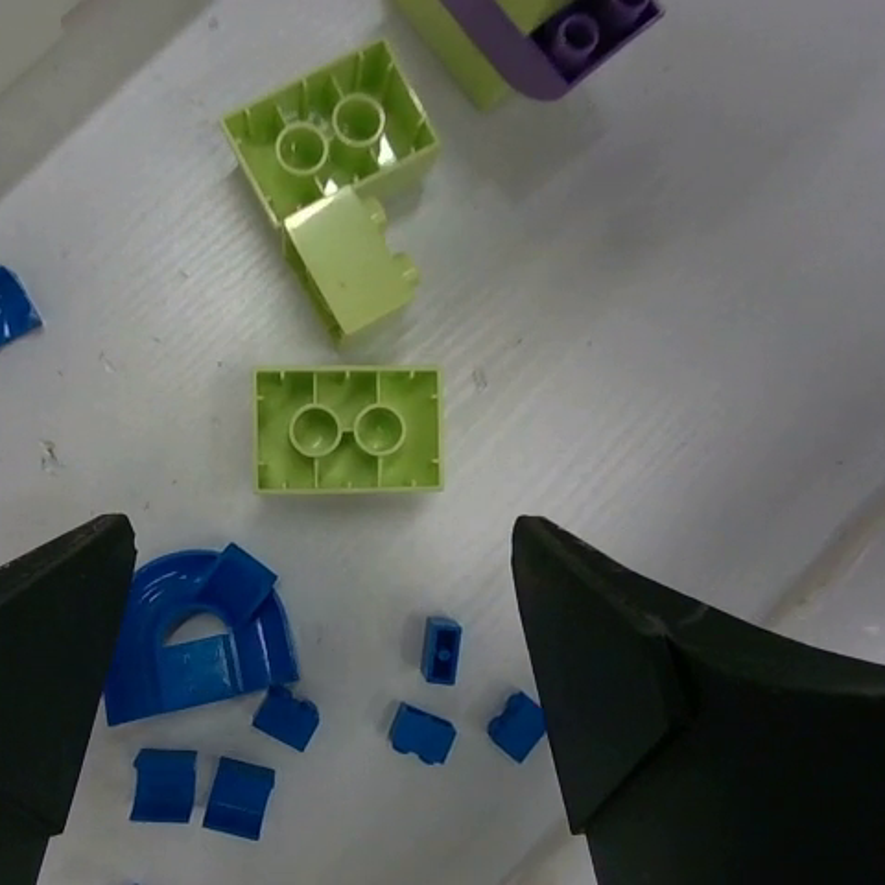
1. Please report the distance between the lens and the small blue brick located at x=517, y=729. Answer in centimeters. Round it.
20 centimeters
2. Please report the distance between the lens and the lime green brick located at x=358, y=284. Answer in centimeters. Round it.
17 centimeters
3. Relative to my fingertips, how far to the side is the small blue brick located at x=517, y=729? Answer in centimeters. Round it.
5 centimeters right
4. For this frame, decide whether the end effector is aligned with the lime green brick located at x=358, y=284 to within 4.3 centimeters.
yes
